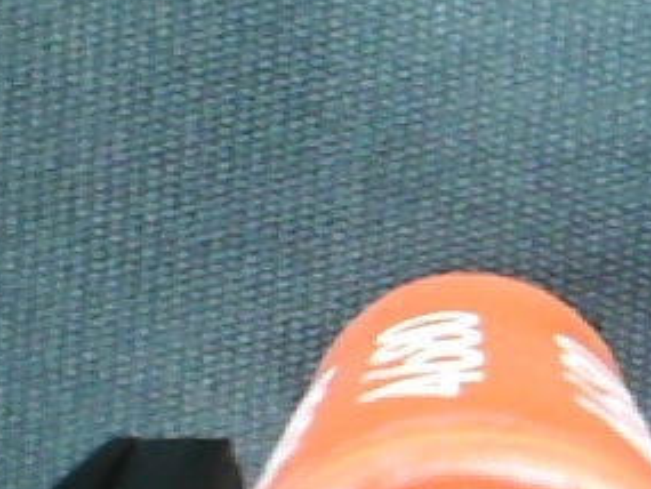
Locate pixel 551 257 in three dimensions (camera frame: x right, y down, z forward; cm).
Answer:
(3.3, 0.2, 16.4)

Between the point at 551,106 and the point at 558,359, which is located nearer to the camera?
the point at 558,359

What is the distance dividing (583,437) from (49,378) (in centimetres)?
11.7

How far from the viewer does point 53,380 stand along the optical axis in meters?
0.181

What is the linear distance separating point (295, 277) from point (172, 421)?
3.0 centimetres

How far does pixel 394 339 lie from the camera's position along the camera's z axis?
121 millimetres

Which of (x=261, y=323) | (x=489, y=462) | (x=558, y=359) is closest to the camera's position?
(x=489, y=462)

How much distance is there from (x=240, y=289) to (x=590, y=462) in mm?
101

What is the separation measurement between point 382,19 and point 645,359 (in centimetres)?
6.5

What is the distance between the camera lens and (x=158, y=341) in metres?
0.179

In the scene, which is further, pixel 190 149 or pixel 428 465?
pixel 190 149

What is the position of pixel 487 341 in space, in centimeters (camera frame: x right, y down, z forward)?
(1.7, 1.0, 11.4)

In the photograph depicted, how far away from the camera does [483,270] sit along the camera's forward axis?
0.167 meters

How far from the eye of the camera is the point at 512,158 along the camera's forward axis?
0.542ft

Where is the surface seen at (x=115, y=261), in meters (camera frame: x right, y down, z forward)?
(-0.032, 0.003, 0.179)

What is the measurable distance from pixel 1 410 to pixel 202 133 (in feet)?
0.172

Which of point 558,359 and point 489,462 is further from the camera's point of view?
point 558,359

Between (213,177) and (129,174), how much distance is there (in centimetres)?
1.3

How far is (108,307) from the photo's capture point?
0.591 feet

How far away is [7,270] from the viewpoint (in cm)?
18.2

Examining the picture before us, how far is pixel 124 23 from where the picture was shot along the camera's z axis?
0.573 ft

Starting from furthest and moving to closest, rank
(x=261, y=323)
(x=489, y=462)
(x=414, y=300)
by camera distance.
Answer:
(x=261, y=323) > (x=414, y=300) > (x=489, y=462)

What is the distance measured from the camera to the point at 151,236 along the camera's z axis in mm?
178
